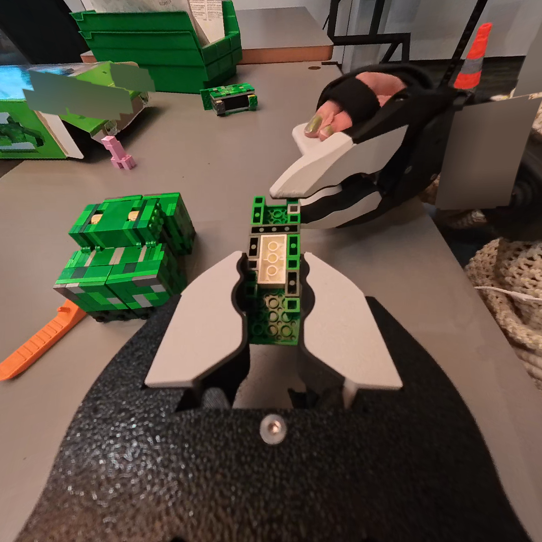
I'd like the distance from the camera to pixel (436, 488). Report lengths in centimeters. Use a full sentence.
Along the camera's viewing axis, pixel (436, 488) is 4.2 cm out.

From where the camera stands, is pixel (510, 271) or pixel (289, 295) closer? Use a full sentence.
Measured from the camera, the closer of pixel (510, 271) and pixel (289, 295) is pixel (289, 295).

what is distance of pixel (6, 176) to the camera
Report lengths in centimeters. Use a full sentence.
Pixel (6, 176) has a depth from the camera of 32.8 cm.

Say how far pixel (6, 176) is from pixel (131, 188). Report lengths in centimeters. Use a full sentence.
Pixel (131, 188) lies at a distance from pixel (6, 176) of about 20.2 cm.

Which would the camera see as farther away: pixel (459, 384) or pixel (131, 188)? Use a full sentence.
Between pixel (131, 188) and pixel (459, 384), the one that lies farther from the camera is pixel (131, 188).

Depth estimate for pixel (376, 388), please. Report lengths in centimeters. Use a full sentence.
Pixel (376, 388) appears at a camera distance of 6.2 cm.

